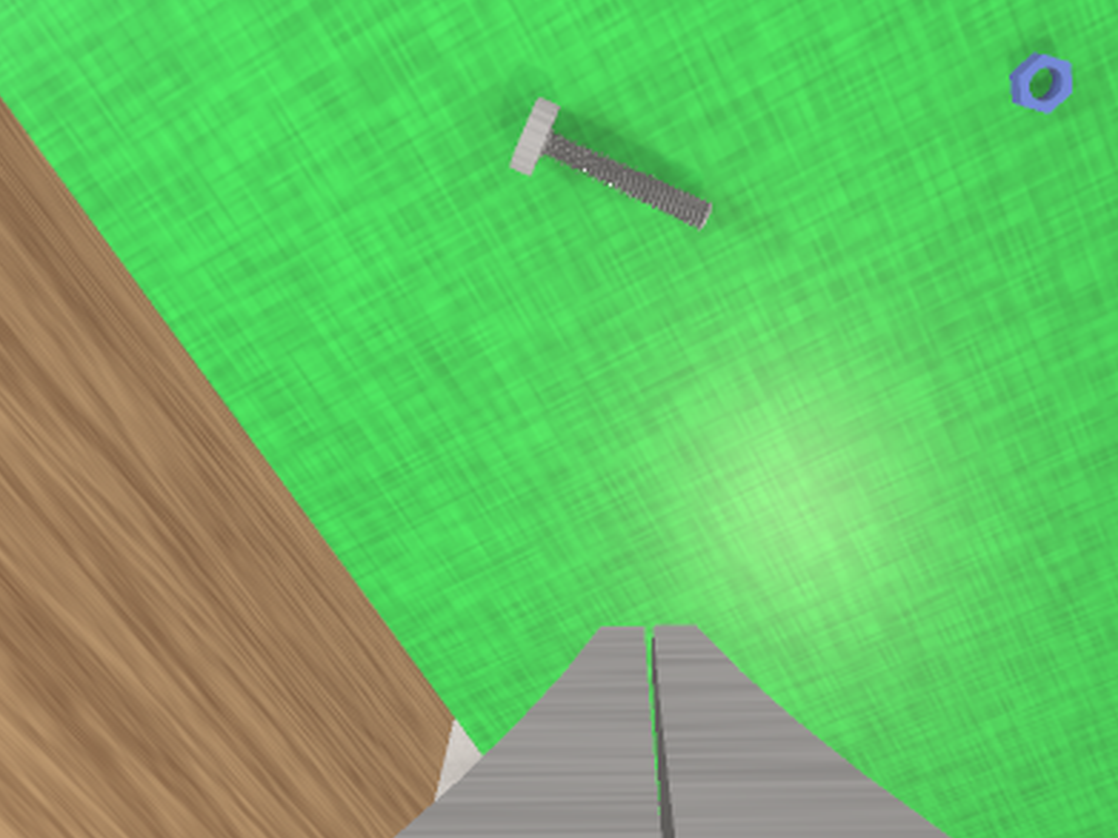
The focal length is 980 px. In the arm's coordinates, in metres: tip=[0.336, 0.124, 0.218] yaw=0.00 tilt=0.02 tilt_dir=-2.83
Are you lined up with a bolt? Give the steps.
Bolt: pixel (604, 167)
Where the gripper would land: (631, 174)
Error right in the picture ~ -0.011 m
Error up in the picture ~ 0.003 m
Picture right, in the arm's axes = (cos(yaw), sin(yaw)) = (cos(0.00), sin(0.00)) = (1.000, 0.000)
Picture up, in the arm's axes = (-sin(yaw), cos(yaw)) = (0.000, 1.000)
Move = error right * picture right + error up * picture up = -0.011 * (1.000, 0.000) + 0.003 * (0.000, 1.000) = (-0.011, 0.003) m
Goal = tip + move = (0.336, 0.124) + (-0.011, 0.003) = (0.325, 0.127) m
Distance to move = sqrt((-0.011)**2 + 0.003**2) = 0.011 m
Lined up (within 0.02 m)? 0.011 < 0.02, so yes
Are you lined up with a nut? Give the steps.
Nut: pixel (1056, 87)
Where the gripper would land: (631, 174)
Error right in the picture ~ 0.163 m
Error up in the picture ~ 0.031 m
Picture right, in the arm's axes = (cos(yaw), sin(yaw)) = (cos(0.00), sin(0.00)) = (1.000, 0.000)
Picture up, in the arm's axes = (-sin(yaw), cos(yaw)) = (0.000, 1.000)
Move = error right * picture right + error up * picture up = 0.163 * (1.000, 0.000) + 0.031 * (0.000, 1.000) = (0.163, 0.031) m
Goal = tip + move = (0.336, 0.124) + (0.163, 0.031) = (0.499, 0.155) m
Distance to move = sqrt(0.163**2 + 0.031**2) = 0.166 m
Lined up (within 0.02 m)? 0.166 >= 0.02, so no
